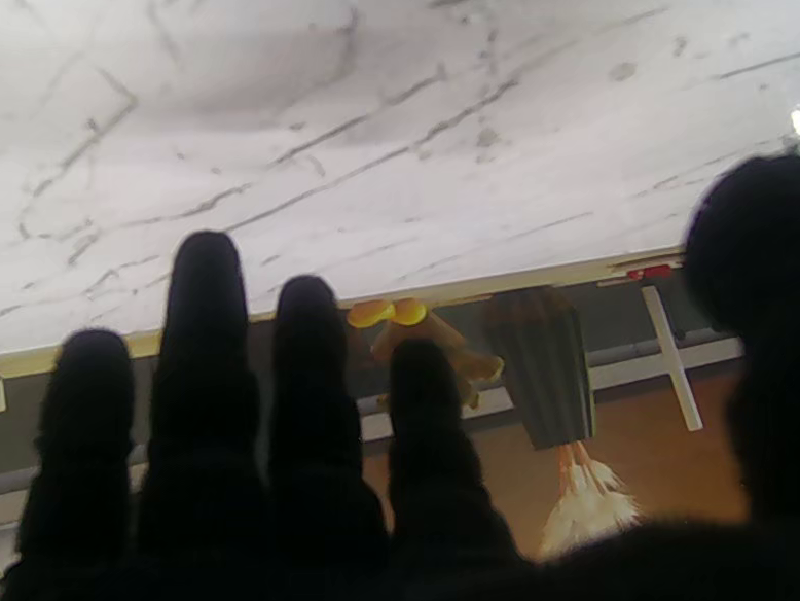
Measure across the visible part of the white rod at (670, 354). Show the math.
Actual size ≈ 18.9 cm
Opposite edges: (647, 285), (696, 430)
Apparent size = √((696 - 647)² + (430 - 285)²) = 153 px
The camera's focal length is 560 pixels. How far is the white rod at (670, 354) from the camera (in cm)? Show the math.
Distance from the camera = focal length · actual size / apparent size = 560 · 18.9 / 153 = 69.2 cm
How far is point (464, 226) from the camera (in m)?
0.27
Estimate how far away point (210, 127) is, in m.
0.15
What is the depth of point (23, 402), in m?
0.55
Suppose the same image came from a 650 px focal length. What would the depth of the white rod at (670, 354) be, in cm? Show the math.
Distance from the camera = focal length · actual size / apparent size = 650 · 18.9 / 153 = 80.3 cm
